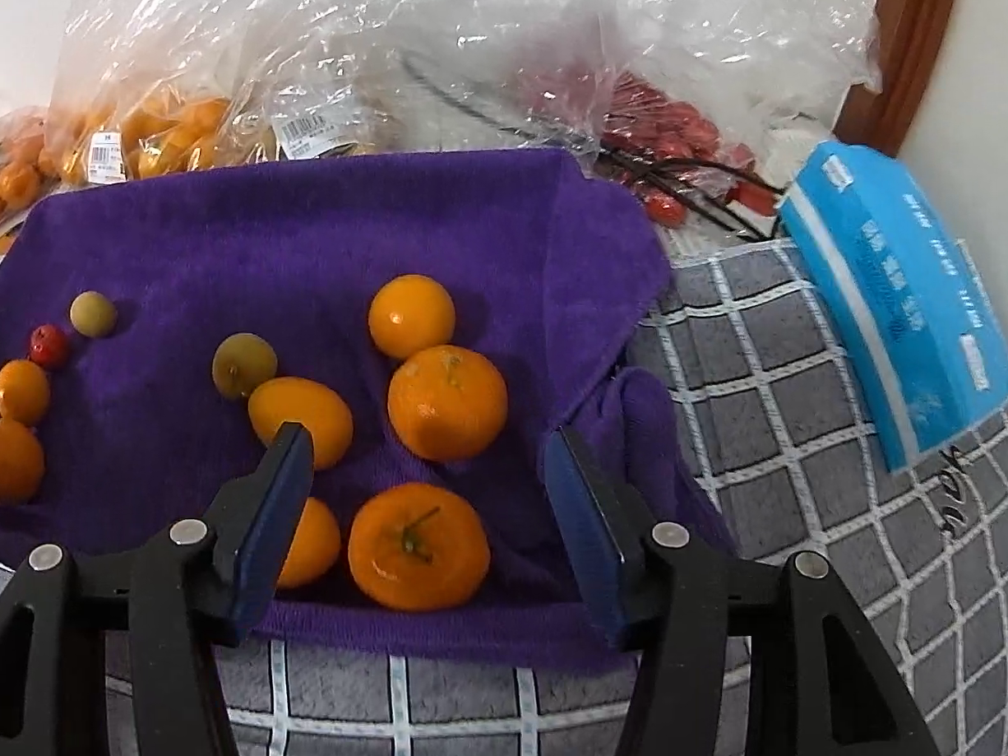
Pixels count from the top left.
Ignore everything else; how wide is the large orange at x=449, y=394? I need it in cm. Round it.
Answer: 4 cm
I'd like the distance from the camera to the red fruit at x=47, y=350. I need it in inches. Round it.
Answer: 8 in
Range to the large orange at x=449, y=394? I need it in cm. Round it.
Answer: 16 cm
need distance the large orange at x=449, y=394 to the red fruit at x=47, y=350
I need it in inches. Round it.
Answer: 8 in
